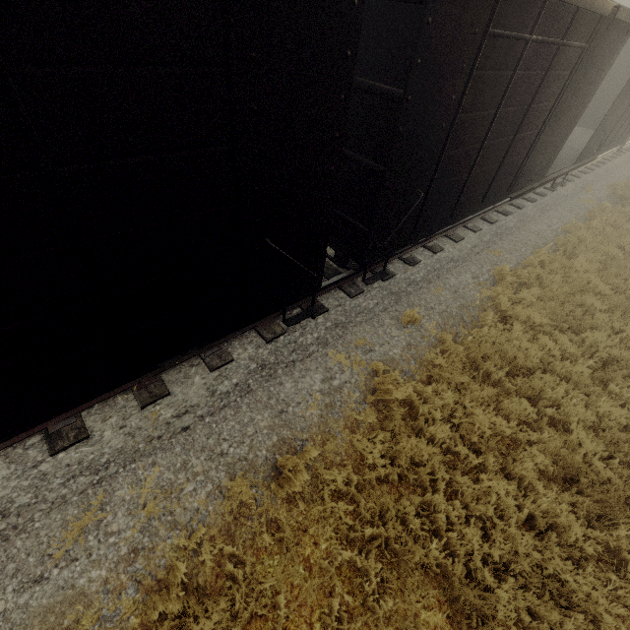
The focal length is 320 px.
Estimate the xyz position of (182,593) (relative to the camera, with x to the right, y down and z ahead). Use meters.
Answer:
(-1.35, 2.83, 3.21)

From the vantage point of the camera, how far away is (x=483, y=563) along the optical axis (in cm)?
408

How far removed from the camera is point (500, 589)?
3426 millimetres

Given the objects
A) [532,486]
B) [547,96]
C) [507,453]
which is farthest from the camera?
[547,96]

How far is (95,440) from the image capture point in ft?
13.1

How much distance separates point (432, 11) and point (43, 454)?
6570 millimetres

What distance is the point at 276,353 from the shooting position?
209 inches

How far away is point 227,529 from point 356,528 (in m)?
1.62

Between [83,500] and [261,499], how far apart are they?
6.76 feet

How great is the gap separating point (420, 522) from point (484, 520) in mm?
986

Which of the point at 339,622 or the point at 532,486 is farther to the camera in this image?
the point at 532,486

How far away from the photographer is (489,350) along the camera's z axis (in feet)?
19.5

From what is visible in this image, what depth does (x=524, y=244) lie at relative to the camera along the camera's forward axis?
9.34 meters

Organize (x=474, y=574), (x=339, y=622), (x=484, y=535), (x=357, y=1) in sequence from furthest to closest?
(x=484, y=535) → (x=474, y=574) → (x=339, y=622) → (x=357, y=1)

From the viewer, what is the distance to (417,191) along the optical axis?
505 cm

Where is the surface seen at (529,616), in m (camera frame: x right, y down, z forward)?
(2.43, 3.42, 3.57)

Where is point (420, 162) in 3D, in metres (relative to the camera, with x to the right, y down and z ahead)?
(1.56, -2.24, 4.65)

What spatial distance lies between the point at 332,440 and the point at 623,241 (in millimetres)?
12277

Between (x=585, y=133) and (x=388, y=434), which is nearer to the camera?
(x=388, y=434)

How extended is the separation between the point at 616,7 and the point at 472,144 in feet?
12.5

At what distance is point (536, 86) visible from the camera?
564 cm

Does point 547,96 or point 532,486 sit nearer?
point 532,486

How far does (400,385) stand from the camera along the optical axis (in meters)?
5.62
